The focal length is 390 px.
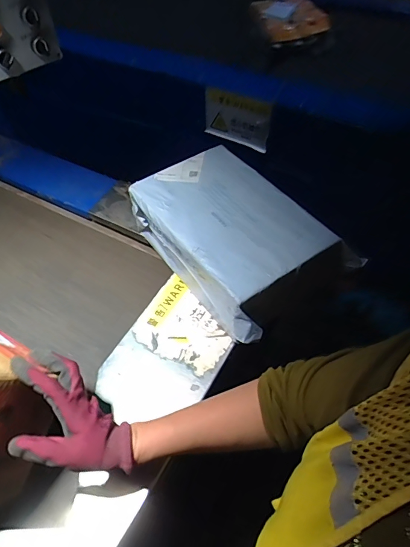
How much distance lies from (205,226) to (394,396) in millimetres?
380

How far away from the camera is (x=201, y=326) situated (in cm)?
61.5

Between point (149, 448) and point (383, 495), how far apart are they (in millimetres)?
260

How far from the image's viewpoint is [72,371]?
0.458 metres

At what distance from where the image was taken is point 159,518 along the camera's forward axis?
65.4 centimetres

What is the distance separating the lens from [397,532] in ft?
0.773

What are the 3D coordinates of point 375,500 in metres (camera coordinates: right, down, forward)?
(0.110, 0.146, 0.254)

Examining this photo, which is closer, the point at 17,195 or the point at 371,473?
the point at 371,473

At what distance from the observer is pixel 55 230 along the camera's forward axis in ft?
2.604

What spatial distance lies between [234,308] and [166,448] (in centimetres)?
18.5

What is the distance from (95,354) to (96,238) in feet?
0.839

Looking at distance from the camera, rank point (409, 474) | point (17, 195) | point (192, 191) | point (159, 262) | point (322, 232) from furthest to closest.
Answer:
point (17, 195) → point (159, 262) → point (192, 191) → point (322, 232) → point (409, 474)

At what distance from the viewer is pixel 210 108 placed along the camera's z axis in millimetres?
1148

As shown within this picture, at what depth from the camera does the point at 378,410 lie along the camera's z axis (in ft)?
0.928

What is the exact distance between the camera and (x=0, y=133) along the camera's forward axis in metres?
0.951

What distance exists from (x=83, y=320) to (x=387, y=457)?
1.718 feet

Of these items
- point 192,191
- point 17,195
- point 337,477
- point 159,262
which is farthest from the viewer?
point 17,195

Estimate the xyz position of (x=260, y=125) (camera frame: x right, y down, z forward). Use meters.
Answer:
(0.155, -0.414, 1.108)

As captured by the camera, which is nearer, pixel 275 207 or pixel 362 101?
pixel 275 207

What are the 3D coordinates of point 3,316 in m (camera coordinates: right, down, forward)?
(-0.343, 0.073, 0.673)

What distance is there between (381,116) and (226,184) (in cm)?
54.1

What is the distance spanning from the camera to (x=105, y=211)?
790 millimetres

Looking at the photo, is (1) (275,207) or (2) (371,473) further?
(1) (275,207)
